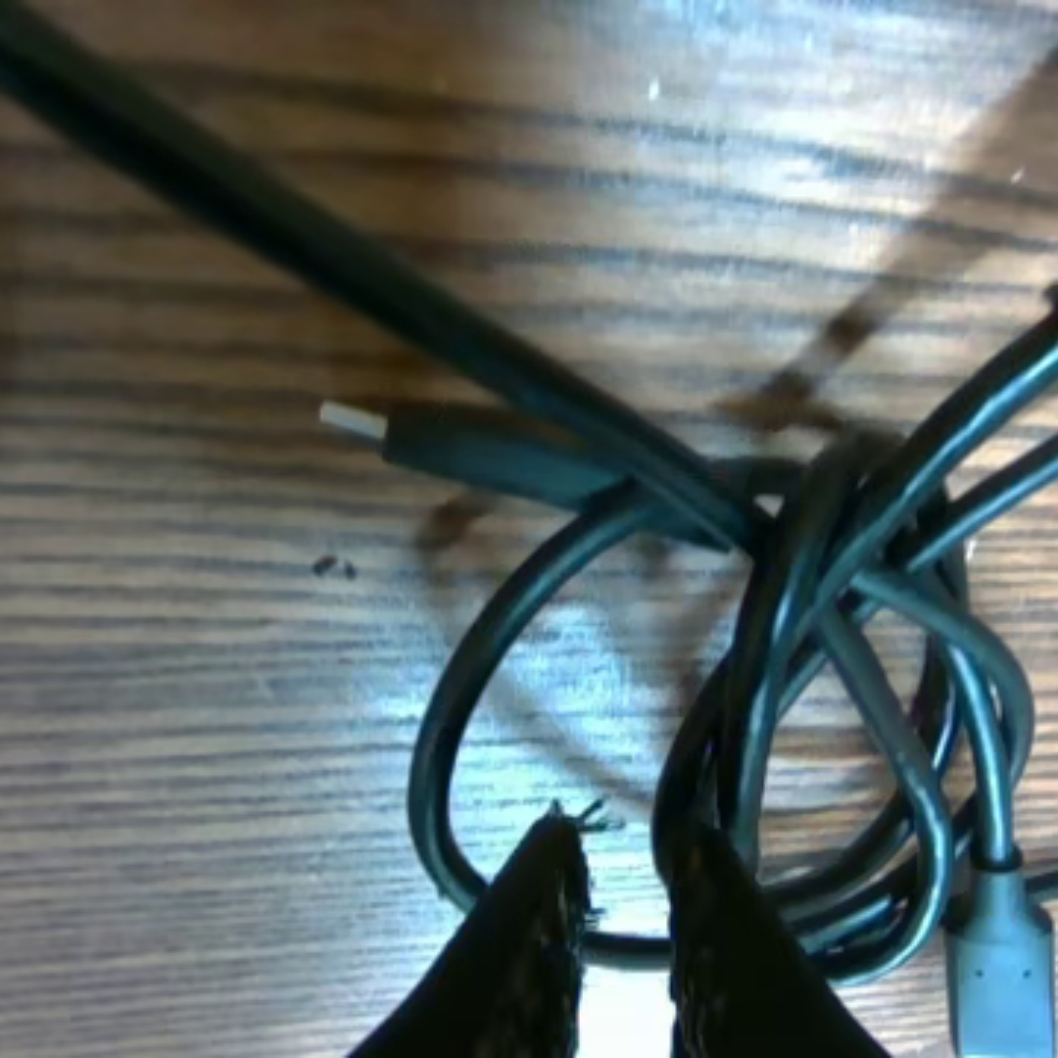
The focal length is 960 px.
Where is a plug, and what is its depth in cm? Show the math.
Position in the image: (997, 921)
Edge pixels: (951, 962), (1053, 959)
Size in the image = sqrt((1053 - 951)^2 + (962 - 959)^2) = 102 px
Actual size: about 1.3 cm
Depth = focal length * actual size / size in the image = 960 * 1.3 / 102 = 12.2 cm
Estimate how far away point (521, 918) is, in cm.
7.1
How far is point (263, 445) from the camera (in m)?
0.10
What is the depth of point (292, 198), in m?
0.09
